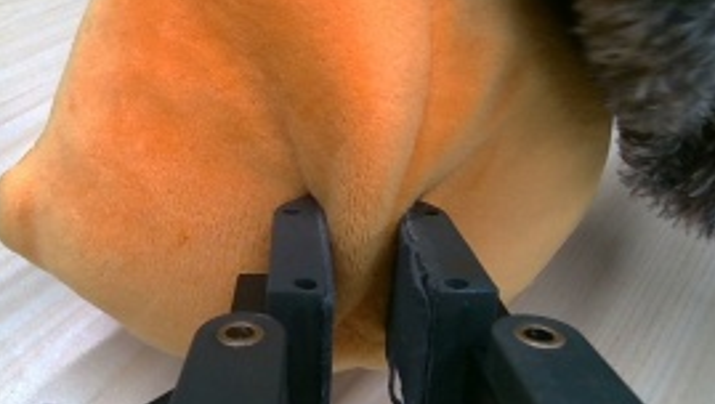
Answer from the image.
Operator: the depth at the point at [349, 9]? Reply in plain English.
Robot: Measured from the camera, the point at [349, 9] is 8.8 cm away.
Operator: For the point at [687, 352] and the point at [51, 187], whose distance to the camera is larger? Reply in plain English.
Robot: As for the point at [687, 352] and the point at [51, 187], the farther away is the point at [687, 352].
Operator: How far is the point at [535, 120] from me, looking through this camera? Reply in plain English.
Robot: From the viewpoint of this photo, the point at [535, 120] is 11.3 cm away.
